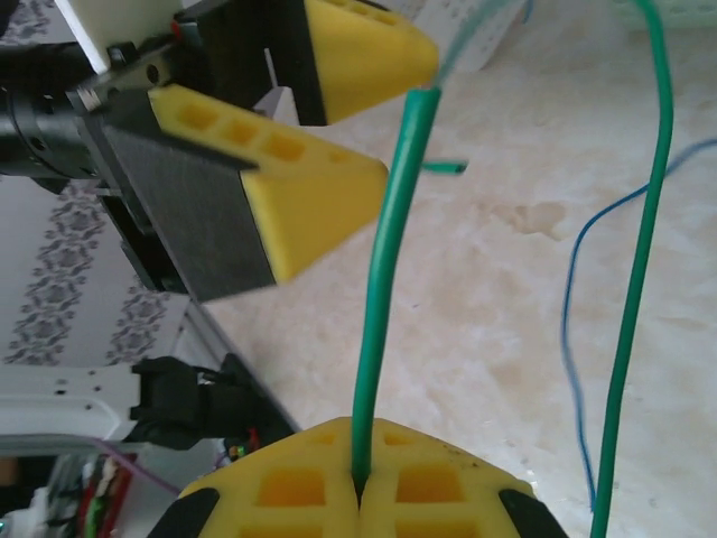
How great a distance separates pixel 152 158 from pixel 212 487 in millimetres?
74

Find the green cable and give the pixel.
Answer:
(389, 280)

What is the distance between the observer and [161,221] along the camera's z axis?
0.374 ft

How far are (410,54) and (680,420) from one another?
0.230 metres

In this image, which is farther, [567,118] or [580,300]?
[567,118]

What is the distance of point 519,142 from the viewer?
1.131 ft

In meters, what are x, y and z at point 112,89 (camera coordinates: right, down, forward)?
(-0.074, -0.055, 0.131)

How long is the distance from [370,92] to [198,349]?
0.607 metres

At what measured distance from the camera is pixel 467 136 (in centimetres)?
38.6

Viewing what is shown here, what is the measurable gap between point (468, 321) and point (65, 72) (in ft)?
0.942

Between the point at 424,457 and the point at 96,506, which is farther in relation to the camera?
the point at 96,506

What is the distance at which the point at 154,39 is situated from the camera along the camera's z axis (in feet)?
0.513

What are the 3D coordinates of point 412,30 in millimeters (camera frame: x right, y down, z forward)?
(23, -103, 186)

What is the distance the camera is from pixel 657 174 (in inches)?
10.28

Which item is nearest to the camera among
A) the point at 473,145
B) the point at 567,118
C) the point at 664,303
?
the point at 664,303

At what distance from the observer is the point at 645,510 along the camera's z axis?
0.232 meters

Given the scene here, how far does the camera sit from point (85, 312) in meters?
0.694

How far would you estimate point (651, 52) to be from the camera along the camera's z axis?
28.4 cm
